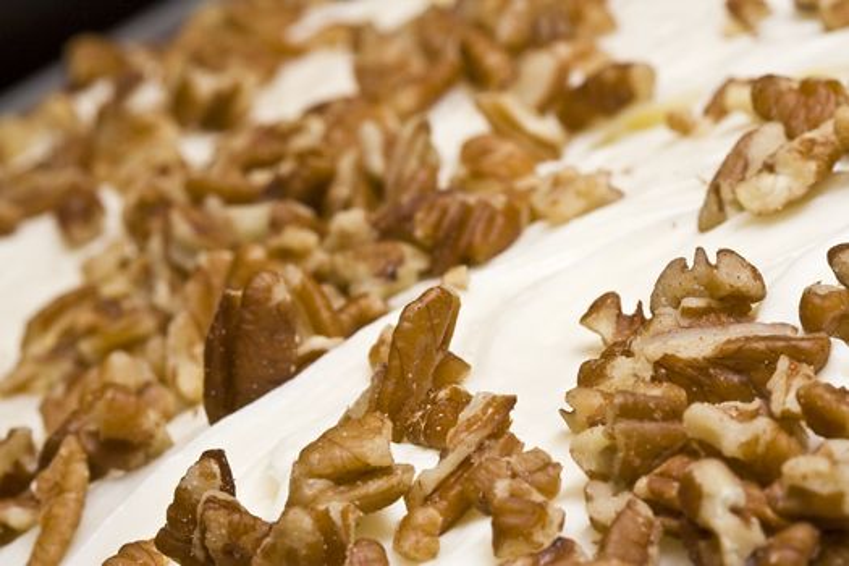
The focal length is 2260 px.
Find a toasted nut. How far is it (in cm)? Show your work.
Position in the image: (249, 345)
Endpoints: (215, 421), (277, 275)
Size in pixels = √((277 - 215)² + (421 - 275)²) = 159 px
Real size ≈ 1.6 cm
Depth = focal length × real size / size in pixels = 2260 × 1.6 / 159 = 22.7 cm
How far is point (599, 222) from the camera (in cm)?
23.8
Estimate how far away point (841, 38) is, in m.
0.253
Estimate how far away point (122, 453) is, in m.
0.231
